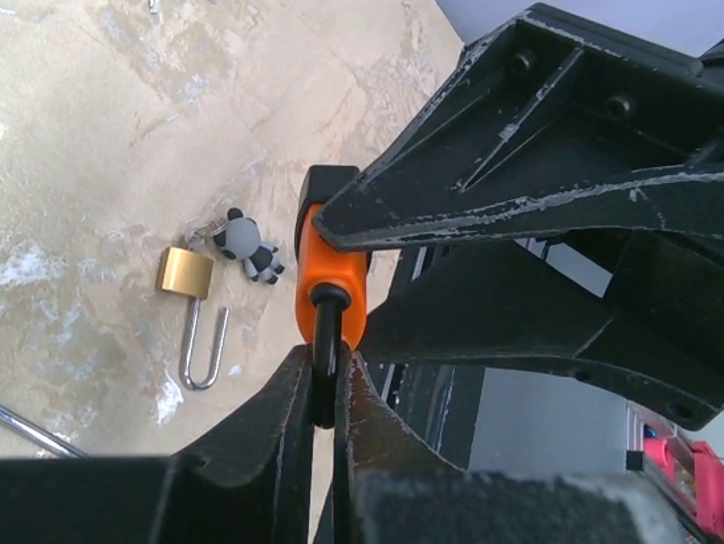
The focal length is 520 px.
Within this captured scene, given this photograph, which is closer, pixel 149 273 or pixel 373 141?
pixel 149 273

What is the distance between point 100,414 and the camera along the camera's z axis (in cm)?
26.4

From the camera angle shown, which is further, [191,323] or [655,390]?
[191,323]

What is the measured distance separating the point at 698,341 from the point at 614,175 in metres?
0.079

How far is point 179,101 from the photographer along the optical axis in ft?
1.098

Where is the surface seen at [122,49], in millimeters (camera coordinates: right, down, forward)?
(-147, -136, 312)

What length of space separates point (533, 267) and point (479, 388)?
34.9 centimetres

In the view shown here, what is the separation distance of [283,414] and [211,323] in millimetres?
243

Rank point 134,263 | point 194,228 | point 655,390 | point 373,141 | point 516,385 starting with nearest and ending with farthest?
1. point 655,390
2. point 134,263
3. point 194,228
4. point 373,141
5. point 516,385

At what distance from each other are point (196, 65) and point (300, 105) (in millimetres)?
93

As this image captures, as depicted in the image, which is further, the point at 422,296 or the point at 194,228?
the point at 194,228

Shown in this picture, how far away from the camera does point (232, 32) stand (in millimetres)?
379

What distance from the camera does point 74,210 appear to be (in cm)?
27.4

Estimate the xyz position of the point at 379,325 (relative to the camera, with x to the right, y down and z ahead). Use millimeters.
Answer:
(6, 19, 183)

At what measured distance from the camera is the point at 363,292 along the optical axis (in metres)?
0.140

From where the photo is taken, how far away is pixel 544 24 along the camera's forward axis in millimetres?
133

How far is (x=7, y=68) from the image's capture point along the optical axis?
0.262m

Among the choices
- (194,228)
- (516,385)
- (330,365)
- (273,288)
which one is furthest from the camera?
(516,385)

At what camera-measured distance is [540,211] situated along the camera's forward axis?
0.388ft

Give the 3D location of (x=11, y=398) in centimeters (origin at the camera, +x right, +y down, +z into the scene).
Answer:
(-16.4, 5.9, 23.7)

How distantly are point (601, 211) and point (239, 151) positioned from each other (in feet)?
0.963

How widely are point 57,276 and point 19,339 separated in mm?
36

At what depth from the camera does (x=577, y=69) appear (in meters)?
0.130
